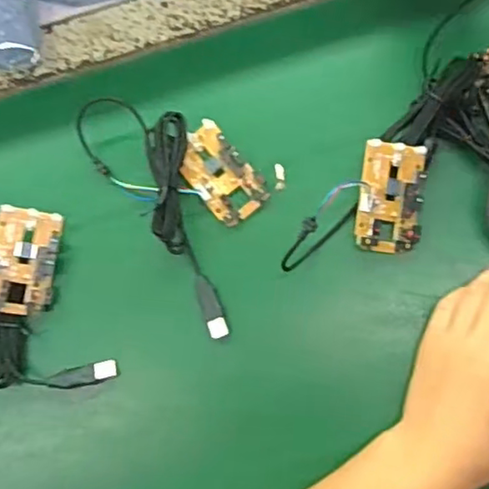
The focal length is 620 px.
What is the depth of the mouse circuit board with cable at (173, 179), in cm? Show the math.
Endpoints: (79, 111), (230, 332)
Real span ≈ 19.9 cm
Span in the image = √((230 - 79)² + (332 - 111)²) = 268 px
Depth = focal length · real span / span in the image = 620 · 19.9 / 268 = 46.0 cm
